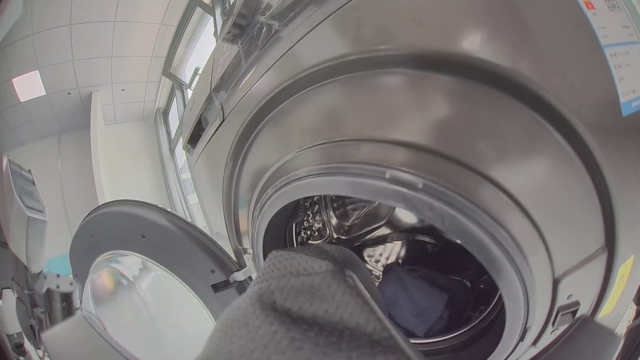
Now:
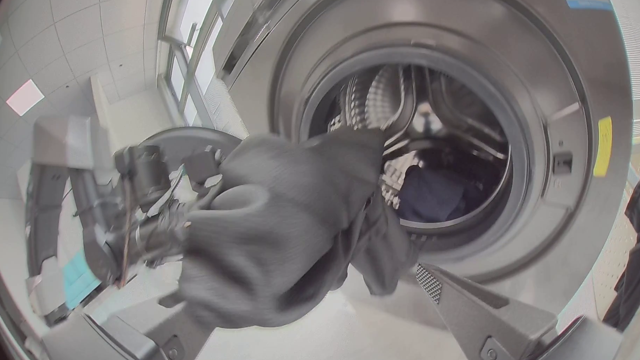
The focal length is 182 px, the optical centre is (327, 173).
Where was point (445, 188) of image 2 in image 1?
[427, 296]
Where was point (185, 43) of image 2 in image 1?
[186, 84]
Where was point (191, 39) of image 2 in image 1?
[192, 82]
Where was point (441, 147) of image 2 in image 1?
[427, 239]
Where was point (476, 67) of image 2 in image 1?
[480, 220]
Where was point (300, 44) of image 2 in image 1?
[254, 142]
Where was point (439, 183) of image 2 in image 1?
[420, 289]
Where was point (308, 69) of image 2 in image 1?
[262, 173]
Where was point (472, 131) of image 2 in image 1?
hidden
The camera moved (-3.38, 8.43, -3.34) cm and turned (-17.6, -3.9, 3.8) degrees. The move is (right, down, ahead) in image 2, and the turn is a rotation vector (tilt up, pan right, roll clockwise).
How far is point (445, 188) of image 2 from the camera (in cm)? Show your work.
In image 1: (427, 296)
Lens distortion: too large to triangulate
Depth ≈ 32.0 cm
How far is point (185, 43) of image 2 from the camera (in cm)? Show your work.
In image 1: (186, 84)
Lens distortion: too large to triangulate
Depth ≈ 171.5 cm
